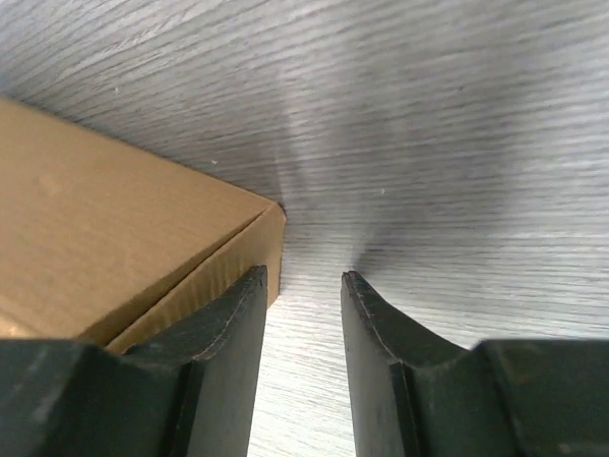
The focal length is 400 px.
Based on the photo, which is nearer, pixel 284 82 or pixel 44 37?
pixel 284 82

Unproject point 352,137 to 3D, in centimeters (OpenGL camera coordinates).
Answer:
(1.5, 2.8, -12.4)

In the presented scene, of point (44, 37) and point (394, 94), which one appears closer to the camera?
point (394, 94)

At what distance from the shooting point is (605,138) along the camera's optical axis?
0.092 m

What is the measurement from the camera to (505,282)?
12.3 centimetres

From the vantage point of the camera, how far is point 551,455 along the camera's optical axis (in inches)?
1.15

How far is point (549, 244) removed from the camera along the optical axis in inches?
4.35

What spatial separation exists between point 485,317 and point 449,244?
3.0cm

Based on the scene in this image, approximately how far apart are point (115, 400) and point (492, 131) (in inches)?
4.03

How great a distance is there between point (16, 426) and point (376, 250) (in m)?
0.121

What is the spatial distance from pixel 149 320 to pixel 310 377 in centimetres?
12.2

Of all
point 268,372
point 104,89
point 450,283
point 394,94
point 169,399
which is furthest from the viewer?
point 268,372

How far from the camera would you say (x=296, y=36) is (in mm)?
117

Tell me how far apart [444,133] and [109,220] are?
10.5 cm

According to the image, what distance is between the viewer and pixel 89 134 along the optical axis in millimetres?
183

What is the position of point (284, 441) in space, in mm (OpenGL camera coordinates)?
(-13, -138, -257)

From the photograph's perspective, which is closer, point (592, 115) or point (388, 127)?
point (592, 115)

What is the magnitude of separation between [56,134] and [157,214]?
3.43 inches

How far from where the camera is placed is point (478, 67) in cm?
9.8

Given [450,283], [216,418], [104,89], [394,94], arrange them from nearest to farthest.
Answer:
1. [216,418]
2. [394,94]
3. [450,283]
4. [104,89]

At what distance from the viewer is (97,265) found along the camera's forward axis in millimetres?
106

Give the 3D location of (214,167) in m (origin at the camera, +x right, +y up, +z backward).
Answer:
(-0.037, 0.025, -0.161)

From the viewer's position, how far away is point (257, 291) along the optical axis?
12.8 centimetres
